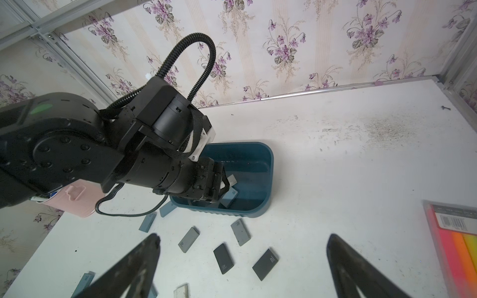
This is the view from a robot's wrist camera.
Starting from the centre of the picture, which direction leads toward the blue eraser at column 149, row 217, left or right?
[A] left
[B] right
A
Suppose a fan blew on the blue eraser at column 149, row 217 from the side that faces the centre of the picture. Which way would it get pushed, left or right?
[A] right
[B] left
B
